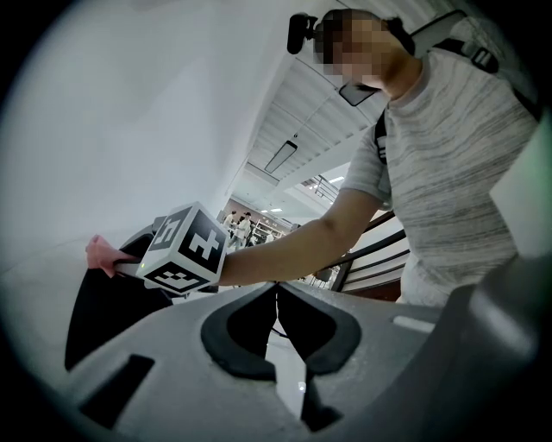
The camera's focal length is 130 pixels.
<question>What is the depth value of pixel (363, 282)?</question>
<answer>5.9 feet</answer>
<question>What is the depth value of pixel (317, 196)?</question>
<answer>15.2 feet</answer>
<question>What is the depth value of pixel (232, 151)?</question>
<answer>4.1 feet</answer>
<question>What is the depth value of pixel (347, 151)?</question>
<answer>5.4 feet</answer>
<question>What is the depth value of pixel (178, 212)?</question>
<answer>0.4 feet</answer>
